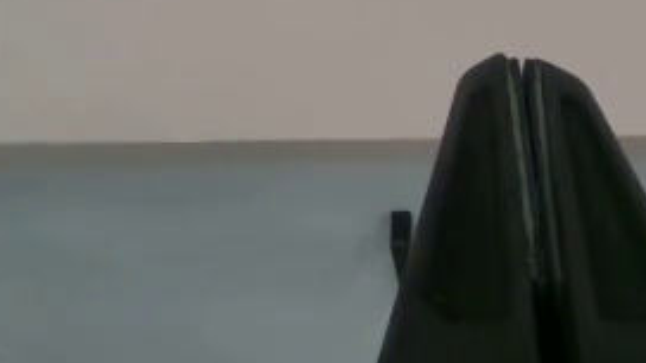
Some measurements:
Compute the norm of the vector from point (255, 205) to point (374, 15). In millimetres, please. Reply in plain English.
They're about 119 mm apart.

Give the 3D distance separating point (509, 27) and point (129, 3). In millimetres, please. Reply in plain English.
Around 188 mm.

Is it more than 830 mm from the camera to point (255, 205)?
no

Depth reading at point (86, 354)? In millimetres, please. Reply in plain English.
Around 682 mm.

